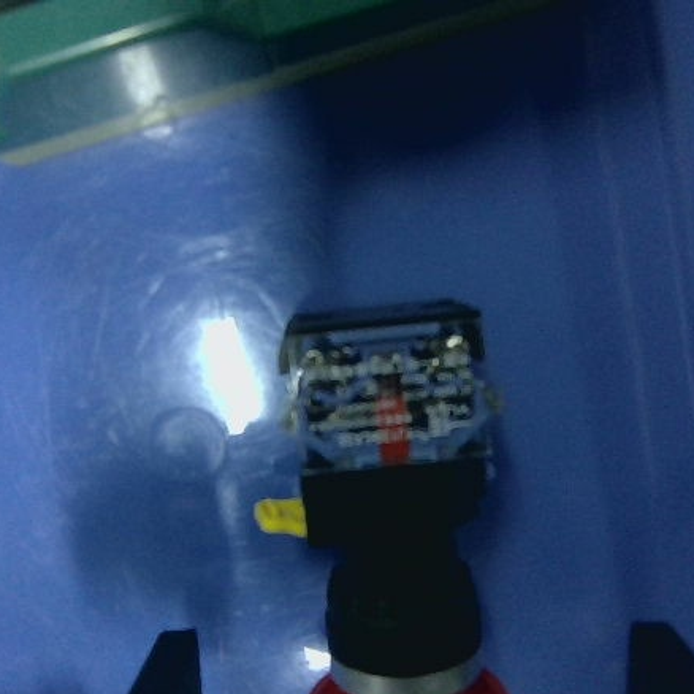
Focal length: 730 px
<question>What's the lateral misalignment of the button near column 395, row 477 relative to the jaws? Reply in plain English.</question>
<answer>Just about 0.5cm left.</answer>
